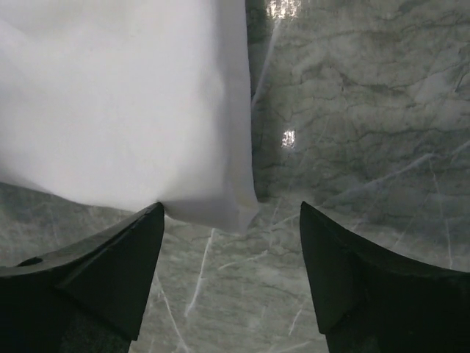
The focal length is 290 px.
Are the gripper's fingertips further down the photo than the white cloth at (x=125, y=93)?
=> Yes
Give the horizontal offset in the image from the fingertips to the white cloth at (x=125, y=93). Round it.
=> Left by 5 centimeters
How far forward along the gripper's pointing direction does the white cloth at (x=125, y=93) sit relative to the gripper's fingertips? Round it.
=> Approx. 4 centimeters
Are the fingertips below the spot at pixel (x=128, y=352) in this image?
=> No
